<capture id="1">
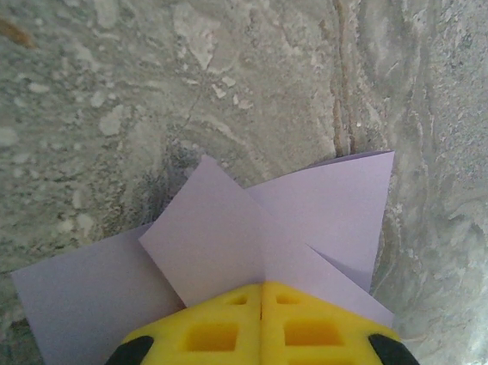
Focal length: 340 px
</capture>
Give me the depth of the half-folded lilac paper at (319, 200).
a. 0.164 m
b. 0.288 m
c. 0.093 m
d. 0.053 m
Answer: c.
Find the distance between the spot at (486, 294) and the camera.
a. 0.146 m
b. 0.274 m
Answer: b.
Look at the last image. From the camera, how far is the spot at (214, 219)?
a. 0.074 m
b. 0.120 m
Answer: a.
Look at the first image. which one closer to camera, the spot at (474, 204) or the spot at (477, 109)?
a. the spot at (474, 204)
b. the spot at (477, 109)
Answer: b.
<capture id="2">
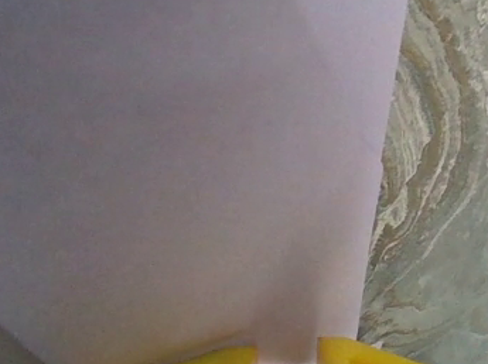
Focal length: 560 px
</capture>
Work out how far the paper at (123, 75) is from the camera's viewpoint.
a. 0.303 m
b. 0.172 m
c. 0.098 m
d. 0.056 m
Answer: d.
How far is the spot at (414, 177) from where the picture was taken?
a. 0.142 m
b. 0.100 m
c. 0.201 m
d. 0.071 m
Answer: b.
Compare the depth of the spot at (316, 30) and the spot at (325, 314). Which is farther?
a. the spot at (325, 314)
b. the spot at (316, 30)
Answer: a.
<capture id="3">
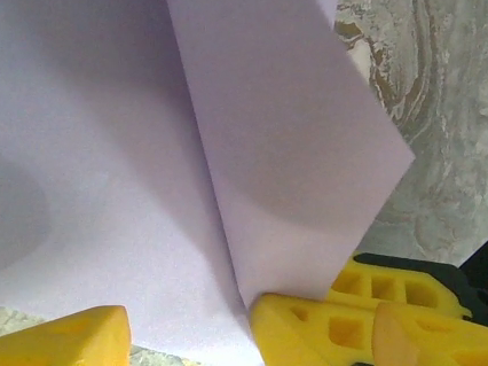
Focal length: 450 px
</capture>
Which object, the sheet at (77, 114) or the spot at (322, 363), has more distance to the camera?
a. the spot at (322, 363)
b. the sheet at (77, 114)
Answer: a.
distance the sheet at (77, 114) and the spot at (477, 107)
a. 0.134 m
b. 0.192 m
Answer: b.
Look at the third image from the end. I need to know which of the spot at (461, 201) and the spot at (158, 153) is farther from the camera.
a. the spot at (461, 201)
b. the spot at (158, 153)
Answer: a.
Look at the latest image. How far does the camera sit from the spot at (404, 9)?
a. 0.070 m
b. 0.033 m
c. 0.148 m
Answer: c.
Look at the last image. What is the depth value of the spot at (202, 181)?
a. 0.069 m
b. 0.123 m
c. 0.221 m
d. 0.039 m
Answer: b.
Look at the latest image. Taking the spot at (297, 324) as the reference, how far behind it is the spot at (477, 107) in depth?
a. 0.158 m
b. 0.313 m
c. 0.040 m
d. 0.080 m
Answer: d.
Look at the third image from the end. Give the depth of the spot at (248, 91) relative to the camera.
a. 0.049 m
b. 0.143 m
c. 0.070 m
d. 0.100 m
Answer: c.
